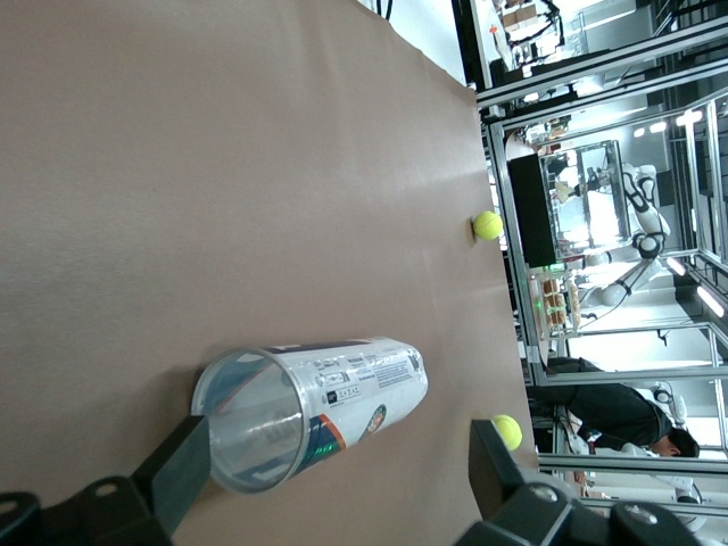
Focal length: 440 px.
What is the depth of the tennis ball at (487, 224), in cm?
103.7
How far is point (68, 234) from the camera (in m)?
0.198
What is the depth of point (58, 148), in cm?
19.9
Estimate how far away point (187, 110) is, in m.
0.273
